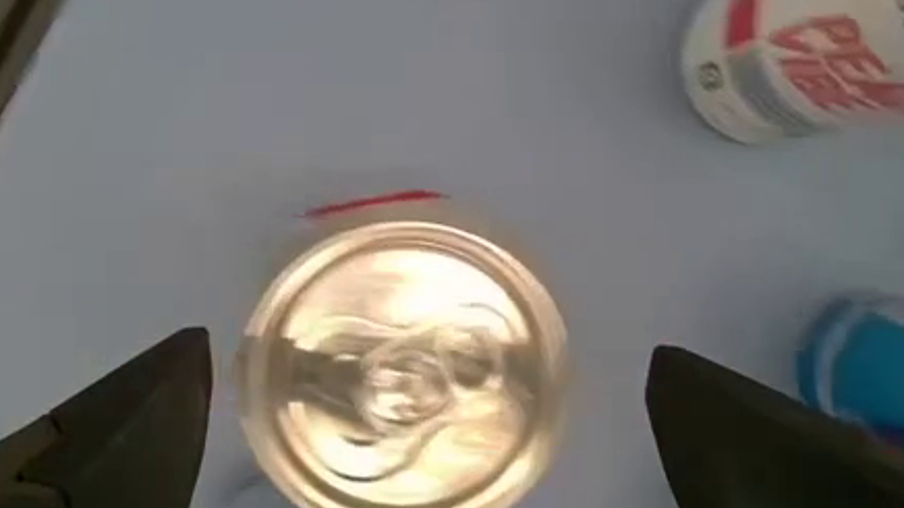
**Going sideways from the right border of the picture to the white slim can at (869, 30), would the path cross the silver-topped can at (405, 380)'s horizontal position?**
no

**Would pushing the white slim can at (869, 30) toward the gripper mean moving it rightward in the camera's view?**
no

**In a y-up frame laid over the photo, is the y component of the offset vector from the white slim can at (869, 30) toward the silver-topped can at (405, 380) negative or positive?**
negative

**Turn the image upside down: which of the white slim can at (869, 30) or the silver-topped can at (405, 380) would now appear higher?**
the silver-topped can

